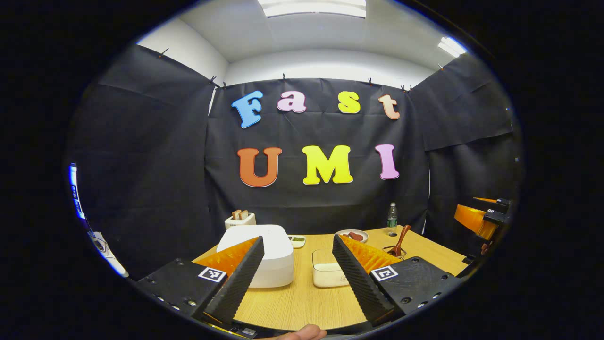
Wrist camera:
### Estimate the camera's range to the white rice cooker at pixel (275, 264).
318 mm

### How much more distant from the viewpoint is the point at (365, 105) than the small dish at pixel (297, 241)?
244 mm

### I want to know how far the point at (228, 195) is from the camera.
930 mm

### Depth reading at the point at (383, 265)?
76 mm

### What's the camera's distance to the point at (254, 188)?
954 mm

